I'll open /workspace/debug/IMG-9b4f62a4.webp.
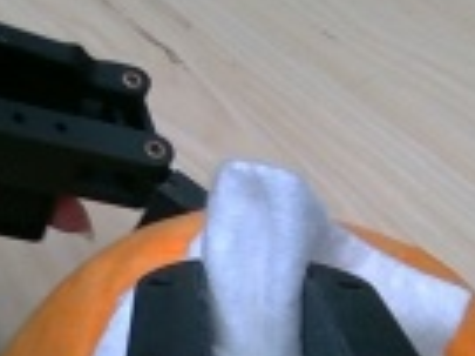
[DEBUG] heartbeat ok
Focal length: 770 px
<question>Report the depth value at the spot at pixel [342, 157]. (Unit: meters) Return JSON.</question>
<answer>{"value_m": 0.354}</answer>
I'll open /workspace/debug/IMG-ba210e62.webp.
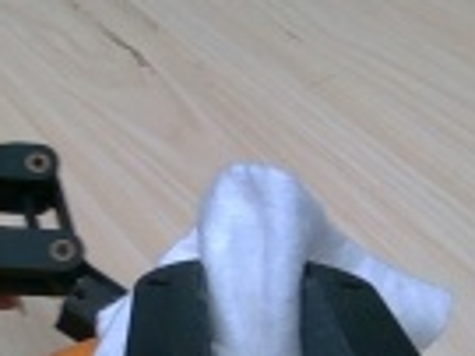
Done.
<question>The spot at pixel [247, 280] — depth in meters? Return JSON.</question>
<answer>{"value_m": 0.102}</answer>
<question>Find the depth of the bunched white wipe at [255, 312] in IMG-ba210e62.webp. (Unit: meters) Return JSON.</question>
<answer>{"value_m": 0.098}</answer>
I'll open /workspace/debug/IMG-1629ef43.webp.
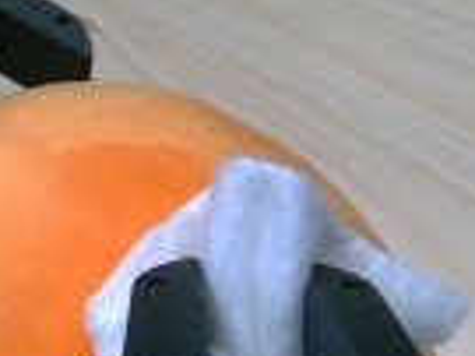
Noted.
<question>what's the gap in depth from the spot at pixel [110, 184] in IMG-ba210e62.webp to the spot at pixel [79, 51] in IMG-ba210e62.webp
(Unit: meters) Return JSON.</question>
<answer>{"value_m": 0.087}</answer>
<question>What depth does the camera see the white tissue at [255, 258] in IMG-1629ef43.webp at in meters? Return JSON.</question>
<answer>{"value_m": 0.104}</answer>
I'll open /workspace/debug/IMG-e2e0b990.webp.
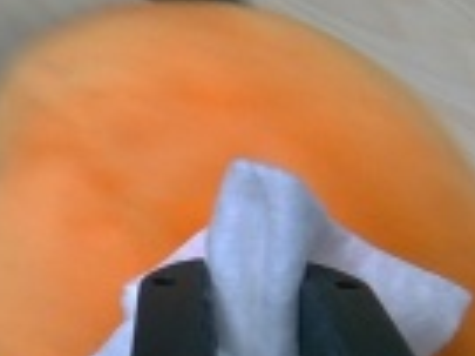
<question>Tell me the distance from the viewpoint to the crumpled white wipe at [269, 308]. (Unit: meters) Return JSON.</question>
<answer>{"value_m": 0.095}</answer>
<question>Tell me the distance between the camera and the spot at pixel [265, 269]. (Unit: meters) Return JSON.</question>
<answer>{"value_m": 0.098}</answer>
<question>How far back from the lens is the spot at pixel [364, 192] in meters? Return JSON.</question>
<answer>{"value_m": 0.141}</answer>
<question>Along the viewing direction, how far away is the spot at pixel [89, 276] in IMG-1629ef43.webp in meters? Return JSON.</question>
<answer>{"value_m": 0.116}</answer>
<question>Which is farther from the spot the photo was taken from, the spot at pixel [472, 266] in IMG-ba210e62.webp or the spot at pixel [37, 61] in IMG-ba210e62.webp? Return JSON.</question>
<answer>{"value": "spot at pixel [37, 61] in IMG-ba210e62.webp"}</answer>
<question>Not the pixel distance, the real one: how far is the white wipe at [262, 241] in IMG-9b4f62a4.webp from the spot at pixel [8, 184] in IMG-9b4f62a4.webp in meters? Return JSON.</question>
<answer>{"value_m": 0.105}</answer>
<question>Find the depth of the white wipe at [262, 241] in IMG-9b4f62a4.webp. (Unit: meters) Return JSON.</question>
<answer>{"value_m": 0.109}</answer>
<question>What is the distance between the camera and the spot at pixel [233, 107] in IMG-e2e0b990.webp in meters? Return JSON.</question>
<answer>{"value_m": 0.148}</answer>
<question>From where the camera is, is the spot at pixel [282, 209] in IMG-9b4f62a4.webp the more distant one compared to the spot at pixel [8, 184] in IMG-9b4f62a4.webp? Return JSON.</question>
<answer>{"value": false}</answer>
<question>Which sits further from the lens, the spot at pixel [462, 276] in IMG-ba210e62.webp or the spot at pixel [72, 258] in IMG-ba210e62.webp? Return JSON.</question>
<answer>{"value": "spot at pixel [462, 276] in IMG-ba210e62.webp"}</answer>
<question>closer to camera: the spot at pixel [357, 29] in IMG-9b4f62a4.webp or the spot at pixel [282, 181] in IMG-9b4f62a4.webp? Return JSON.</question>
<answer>{"value": "spot at pixel [282, 181] in IMG-9b4f62a4.webp"}</answer>
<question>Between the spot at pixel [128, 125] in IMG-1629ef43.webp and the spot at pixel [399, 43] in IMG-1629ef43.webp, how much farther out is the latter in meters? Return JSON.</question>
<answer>{"value_m": 0.201}</answer>
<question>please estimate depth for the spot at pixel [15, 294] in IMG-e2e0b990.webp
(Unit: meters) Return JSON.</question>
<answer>{"value_m": 0.126}</answer>
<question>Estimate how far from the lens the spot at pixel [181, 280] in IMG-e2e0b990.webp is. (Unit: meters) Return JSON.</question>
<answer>{"value_m": 0.094}</answer>
